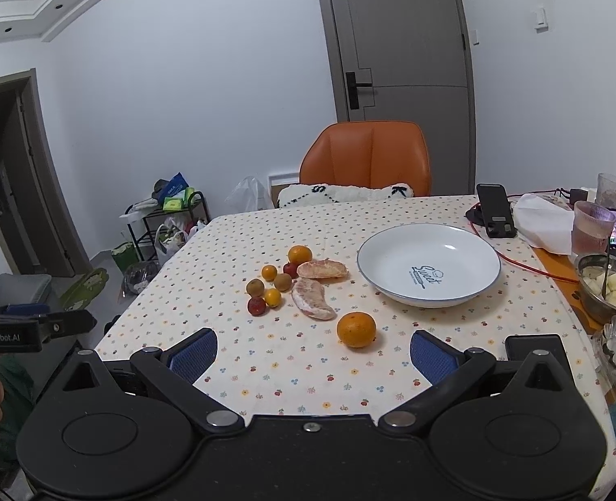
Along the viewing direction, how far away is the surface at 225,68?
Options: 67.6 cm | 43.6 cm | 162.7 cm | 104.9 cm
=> 162.7 cm
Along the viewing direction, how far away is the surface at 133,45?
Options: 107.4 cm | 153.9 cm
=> 153.9 cm
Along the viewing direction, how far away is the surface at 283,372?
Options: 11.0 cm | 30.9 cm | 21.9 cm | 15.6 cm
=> 30.9 cm
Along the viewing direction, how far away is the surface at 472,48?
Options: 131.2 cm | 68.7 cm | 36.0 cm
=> 131.2 cm
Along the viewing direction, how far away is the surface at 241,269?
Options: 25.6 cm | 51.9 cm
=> 51.9 cm
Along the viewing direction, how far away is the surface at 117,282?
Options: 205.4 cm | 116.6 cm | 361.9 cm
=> 205.4 cm
